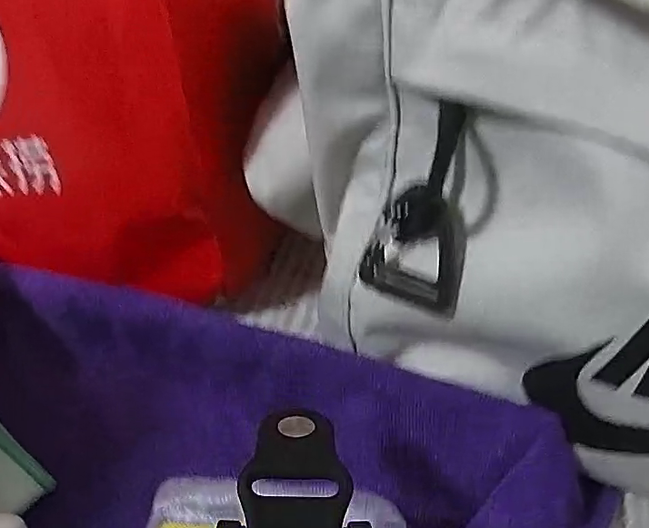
### nearer the camera? the surface at (560, 420) or the surface at (207, 35)
the surface at (560, 420)

### What distance separates the surface at (174, 14) from the camera?
18.5 centimeters

### nearer the camera? the surface at (61, 112) or the surface at (512, 167)
the surface at (512, 167)

### From this vantage point, how far off is the surface at (513, 224)?
15.3 centimeters

### Please tell me the depth of the surface at (143, 39) as seen from the camera.
18.5 centimeters

